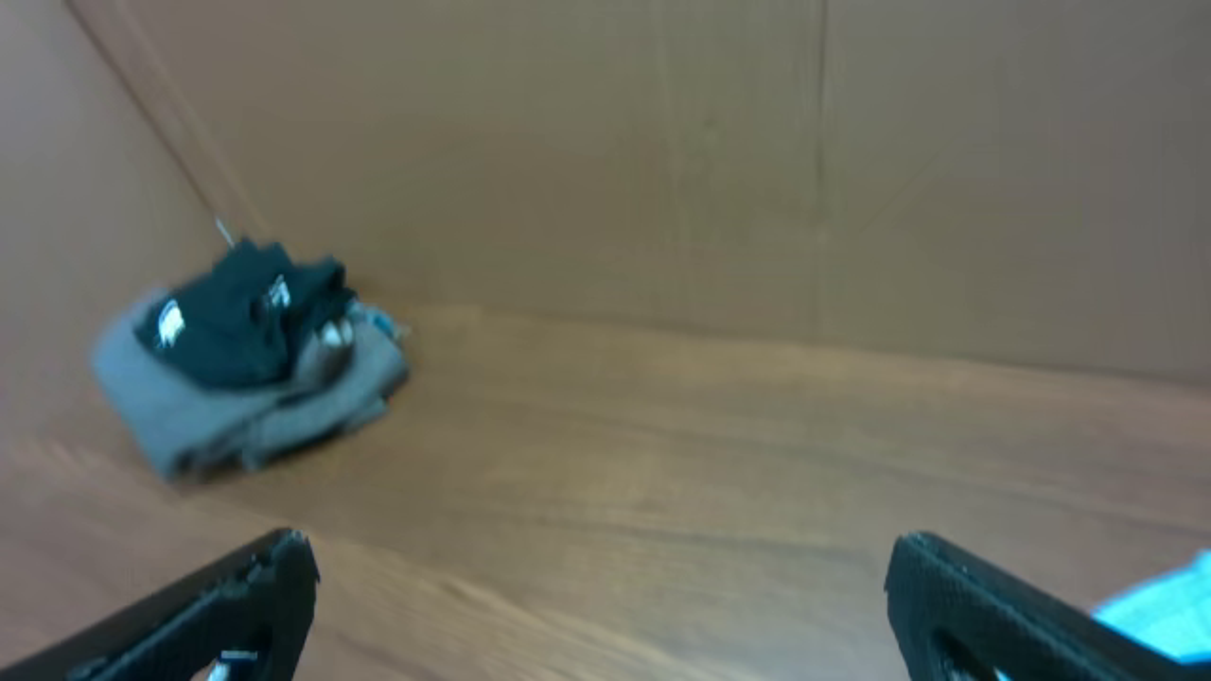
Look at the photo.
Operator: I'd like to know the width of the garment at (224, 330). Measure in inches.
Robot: Roughly 6.5 in.
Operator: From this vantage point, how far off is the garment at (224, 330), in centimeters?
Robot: Roughly 65.1 cm.
